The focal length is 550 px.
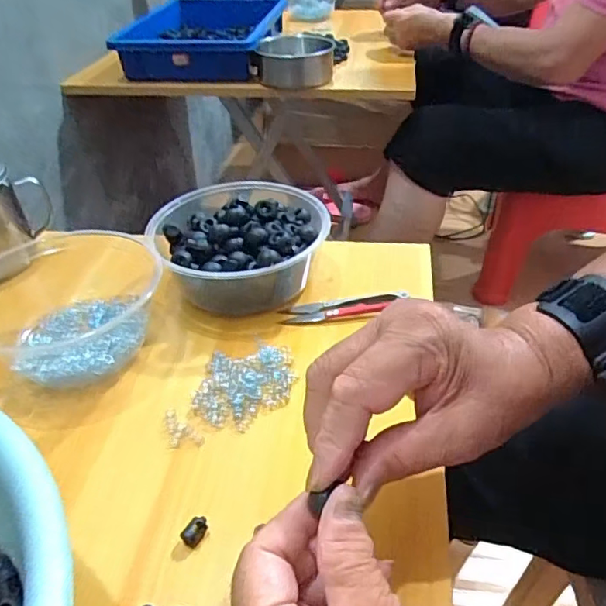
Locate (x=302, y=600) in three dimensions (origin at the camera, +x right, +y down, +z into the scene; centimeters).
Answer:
(0.0, 12.9, 23.9)

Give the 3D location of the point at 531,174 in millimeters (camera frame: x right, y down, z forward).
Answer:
(410, -230, 979)

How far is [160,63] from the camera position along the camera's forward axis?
0.910 m

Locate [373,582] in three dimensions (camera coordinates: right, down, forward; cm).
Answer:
(2.7, 10.6, 20.6)

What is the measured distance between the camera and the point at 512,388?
0.247m

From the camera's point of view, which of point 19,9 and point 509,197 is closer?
point 19,9

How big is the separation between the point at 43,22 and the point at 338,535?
3.261ft

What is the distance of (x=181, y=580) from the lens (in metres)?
0.310

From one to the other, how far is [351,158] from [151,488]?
4.487 feet

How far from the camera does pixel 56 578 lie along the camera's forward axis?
19.7 cm

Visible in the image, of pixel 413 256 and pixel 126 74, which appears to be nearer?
pixel 413 256

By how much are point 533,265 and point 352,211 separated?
0.500 m

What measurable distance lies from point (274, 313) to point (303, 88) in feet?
1.877

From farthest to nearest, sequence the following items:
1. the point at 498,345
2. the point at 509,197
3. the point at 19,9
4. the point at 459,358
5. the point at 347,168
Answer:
1. the point at 347,168
2. the point at 509,197
3. the point at 19,9
4. the point at 498,345
5. the point at 459,358

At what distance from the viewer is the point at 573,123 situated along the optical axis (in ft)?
3.018

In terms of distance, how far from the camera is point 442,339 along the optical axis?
233 mm

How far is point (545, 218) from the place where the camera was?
104.7cm

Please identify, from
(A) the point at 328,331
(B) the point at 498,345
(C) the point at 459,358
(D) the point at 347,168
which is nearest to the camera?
(C) the point at 459,358

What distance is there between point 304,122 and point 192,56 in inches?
26.19

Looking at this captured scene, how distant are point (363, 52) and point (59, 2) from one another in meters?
0.533

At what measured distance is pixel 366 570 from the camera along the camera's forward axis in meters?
0.209

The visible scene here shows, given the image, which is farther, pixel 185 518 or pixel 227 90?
pixel 227 90

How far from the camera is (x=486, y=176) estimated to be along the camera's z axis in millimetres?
990
